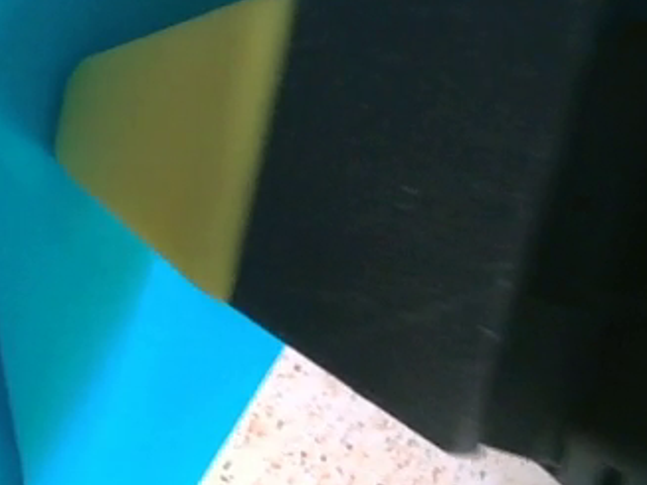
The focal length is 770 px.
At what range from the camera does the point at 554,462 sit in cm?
9.7

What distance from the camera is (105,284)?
0.123 metres

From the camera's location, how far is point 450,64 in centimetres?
8.5

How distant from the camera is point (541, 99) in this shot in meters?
0.086

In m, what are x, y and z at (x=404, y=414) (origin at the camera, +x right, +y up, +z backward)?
(0.009, -0.020, -0.088)

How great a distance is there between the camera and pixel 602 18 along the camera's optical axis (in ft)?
0.287

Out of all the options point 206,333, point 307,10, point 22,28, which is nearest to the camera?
point 307,10

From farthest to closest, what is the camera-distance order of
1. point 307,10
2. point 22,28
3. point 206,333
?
point 206,333
point 22,28
point 307,10

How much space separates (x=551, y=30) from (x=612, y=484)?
0.175ft

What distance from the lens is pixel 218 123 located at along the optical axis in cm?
8.6

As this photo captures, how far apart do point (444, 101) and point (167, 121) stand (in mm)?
32

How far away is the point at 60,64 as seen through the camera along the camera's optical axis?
4.35 inches

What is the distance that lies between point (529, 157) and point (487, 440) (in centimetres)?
3.3

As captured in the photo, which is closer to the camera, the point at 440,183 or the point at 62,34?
the point at 440,183

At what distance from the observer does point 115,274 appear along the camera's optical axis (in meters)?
0.124

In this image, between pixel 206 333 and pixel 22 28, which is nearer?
pixel 22 28

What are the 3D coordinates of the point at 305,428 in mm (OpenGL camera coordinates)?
(-4, -43, -174)

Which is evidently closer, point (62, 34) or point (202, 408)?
point (62, 34)

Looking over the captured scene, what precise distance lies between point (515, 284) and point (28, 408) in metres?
0.077

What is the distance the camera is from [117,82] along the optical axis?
9.9 centimetres

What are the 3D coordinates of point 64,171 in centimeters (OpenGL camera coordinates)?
(-3.9, 1.1, -11.4)

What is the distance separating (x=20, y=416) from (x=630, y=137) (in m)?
0.095
